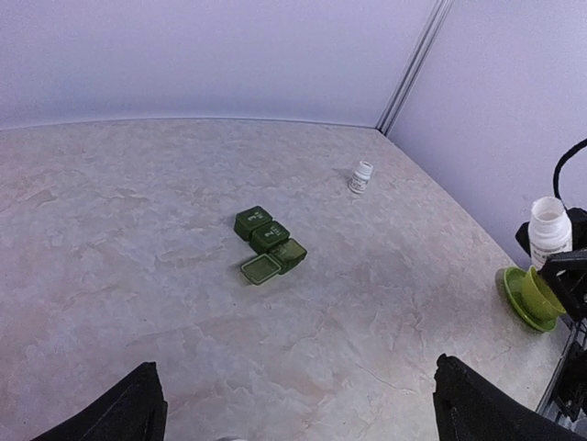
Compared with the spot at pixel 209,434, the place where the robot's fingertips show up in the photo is higher.
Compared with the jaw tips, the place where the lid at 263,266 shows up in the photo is higher.
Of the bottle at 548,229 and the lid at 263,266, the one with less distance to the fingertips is the bottle.
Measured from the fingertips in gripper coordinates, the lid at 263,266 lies 33 mm to the left, 106 mm down and 222 mm forward.
